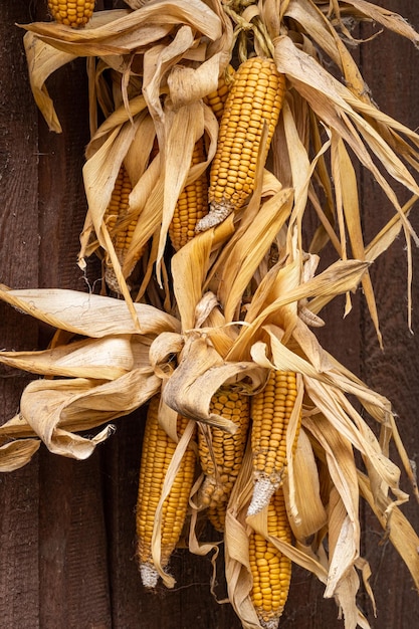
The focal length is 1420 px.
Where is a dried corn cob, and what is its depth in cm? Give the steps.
Position in the image: (154, 490)
Opposite edges: (152, 587), (158, 396)
Size in the image = √((158 − 152)² + (587 − 396)²) = 191 px
True size ≈ 17.3 cm
Distance from the camera = focal length × true size / size in the image = 1420 × 17.3 / 191 = 128.6 cm
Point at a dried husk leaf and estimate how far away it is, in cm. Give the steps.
Position in the image: (305, 290)
Opposite edges: (227, 356), (367, 262)
Size in the image = √((367 − 227)² + (356 − 262)²) = 169 px
True size ≈ 14.5 cm
Distance from the camera = focal length × true size / size in the image = 1420 × 14.5 / 169 = 121.8 cm
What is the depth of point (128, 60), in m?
1.250
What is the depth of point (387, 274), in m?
1.624
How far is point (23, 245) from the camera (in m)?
1.301
